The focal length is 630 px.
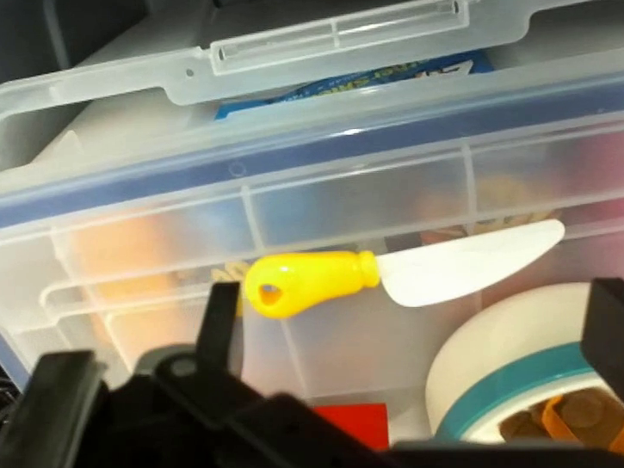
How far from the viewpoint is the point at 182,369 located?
0.368 ft

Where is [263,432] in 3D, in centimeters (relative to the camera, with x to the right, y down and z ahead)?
(-0.7, 2.8, 8.9)

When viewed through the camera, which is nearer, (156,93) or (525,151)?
(525,151)

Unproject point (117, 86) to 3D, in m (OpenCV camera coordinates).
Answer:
(-0.091, -0.069, 0.294)

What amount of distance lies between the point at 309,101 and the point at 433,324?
0.378ft

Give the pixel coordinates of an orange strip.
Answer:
(559, 421)

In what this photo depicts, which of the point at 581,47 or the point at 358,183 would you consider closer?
the point at 358,183

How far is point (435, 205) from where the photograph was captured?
251mm

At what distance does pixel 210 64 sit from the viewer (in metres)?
0.288

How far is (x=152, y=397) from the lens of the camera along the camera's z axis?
11.2 centimetres

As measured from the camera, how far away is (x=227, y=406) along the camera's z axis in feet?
0.329

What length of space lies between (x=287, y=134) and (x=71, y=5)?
25.4cm

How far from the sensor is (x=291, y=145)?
24.2 cm

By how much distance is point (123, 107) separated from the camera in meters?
0.339

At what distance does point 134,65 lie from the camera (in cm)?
29.0

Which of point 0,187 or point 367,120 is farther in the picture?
point 0,187

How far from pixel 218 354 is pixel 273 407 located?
0.029 meters

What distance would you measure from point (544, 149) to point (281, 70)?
121mm
